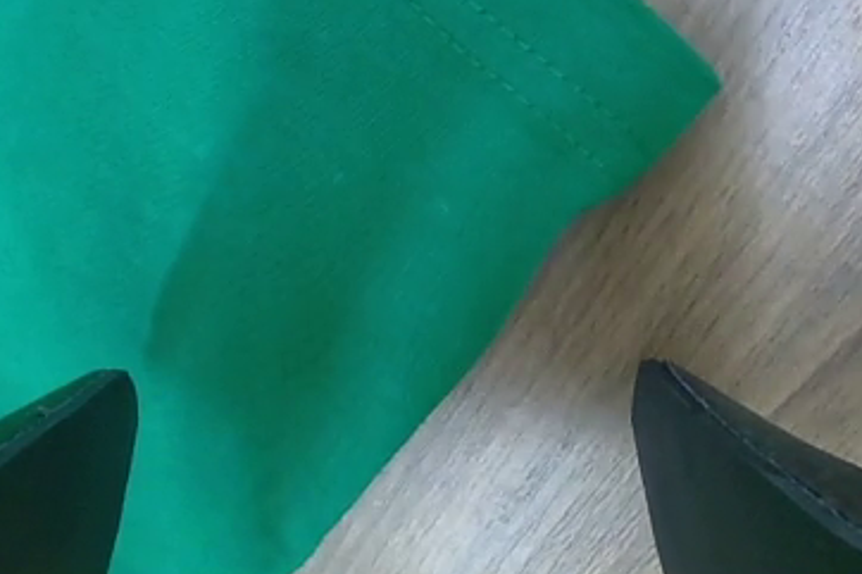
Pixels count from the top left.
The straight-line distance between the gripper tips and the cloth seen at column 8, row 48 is 3.1 in.
